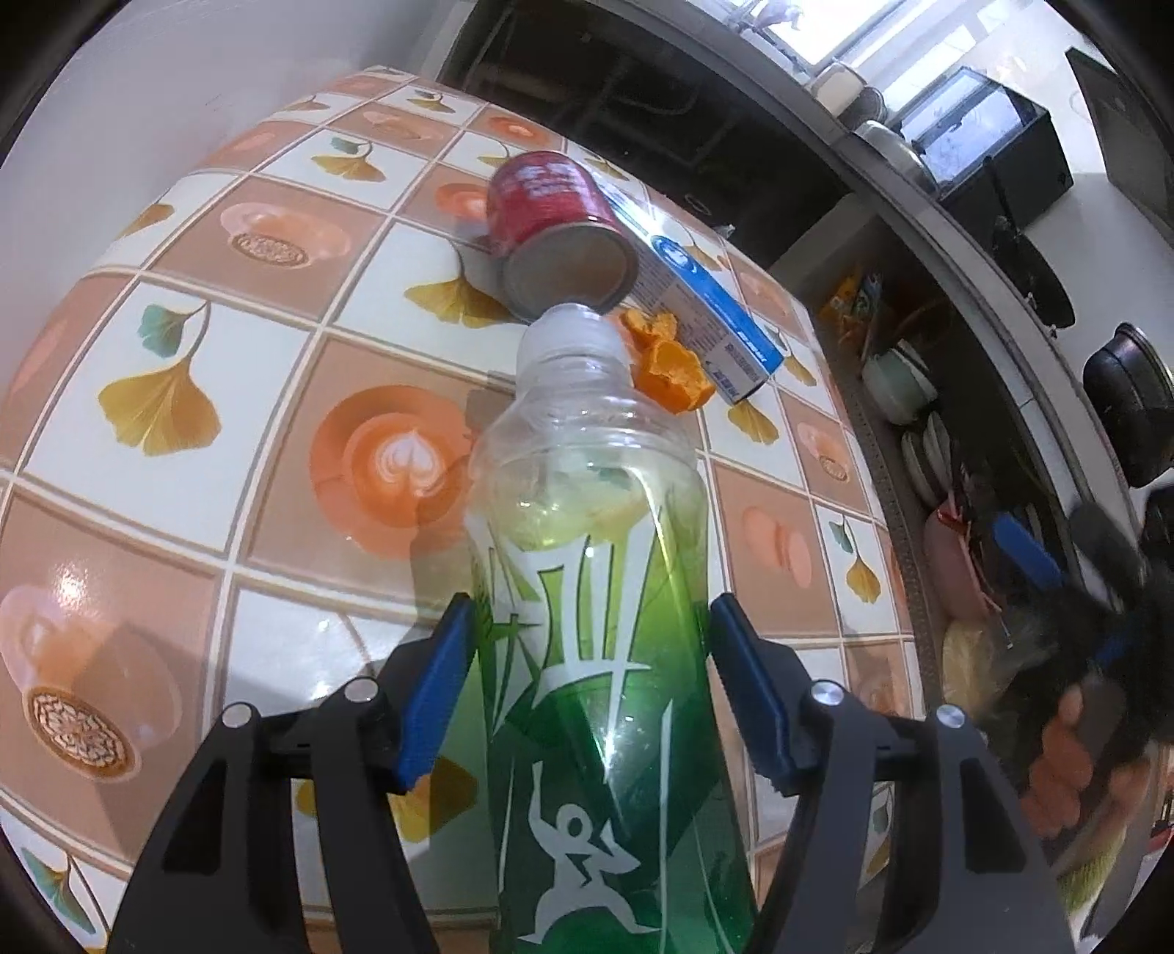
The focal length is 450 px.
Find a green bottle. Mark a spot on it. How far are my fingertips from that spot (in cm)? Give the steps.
Where the fingertips would meet: at (586, 613), depth ≈ 13.1 cm
Green bottle: at (617, 839), depth ≈ 7.3 cm
Ahead = object depth − fingertip depth = 7.3 − 13.1 = -5.8 cm
Right of the fingertips ≈ 0.6 cm
Down from the fingertips ≈ 3.5 cm
Straight-line distance = √(ahead² + right² + down²) = √((-5.8)² + 0.6² + 3.5²) = 6.8 cm
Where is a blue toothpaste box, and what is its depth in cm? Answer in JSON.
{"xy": [739, 359], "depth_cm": 25.8}
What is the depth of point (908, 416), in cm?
78.5
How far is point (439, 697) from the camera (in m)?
0.084
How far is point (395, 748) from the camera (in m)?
0.065
